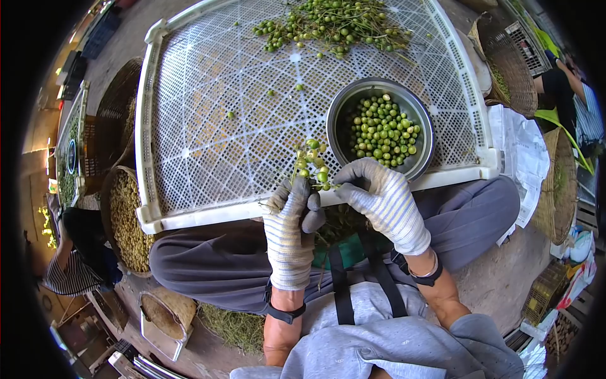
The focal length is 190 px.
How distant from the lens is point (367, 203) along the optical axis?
0.22 meters

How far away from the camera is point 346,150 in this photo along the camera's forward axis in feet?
1.07

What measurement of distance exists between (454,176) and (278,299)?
0.38m

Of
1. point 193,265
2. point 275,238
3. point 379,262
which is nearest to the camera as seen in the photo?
point 275,238

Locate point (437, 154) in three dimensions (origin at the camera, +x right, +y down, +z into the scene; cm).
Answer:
(24.7, -8.6, 32.8)

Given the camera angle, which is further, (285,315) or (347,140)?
(347,140)

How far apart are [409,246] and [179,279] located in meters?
0.39

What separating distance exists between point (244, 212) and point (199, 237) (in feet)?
0.42

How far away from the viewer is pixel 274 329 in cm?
27.7

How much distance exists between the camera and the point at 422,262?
0.801ft

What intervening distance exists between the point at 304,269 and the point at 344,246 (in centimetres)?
29.1

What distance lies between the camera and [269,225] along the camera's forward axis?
0.804ft

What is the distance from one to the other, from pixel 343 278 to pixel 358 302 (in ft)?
0.21

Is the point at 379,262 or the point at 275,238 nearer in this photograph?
the point at 275,238

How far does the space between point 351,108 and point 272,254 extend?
273 mm

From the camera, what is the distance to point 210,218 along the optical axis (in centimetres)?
31.3

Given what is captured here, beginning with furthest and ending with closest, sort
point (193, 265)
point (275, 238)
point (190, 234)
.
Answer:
1. point (190, 234)
2. point (193, 265)
3. point (275, 238)

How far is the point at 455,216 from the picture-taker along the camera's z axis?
1.048ft

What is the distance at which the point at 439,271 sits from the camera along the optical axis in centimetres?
26.4

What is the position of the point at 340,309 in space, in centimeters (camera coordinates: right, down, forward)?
(4.8, 20.9, 31.7)

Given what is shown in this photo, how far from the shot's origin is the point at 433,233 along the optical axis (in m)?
0.35

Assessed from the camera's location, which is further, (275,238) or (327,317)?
(327,317)

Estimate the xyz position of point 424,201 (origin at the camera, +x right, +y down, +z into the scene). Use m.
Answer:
(0.303, 0.011, 0.477)
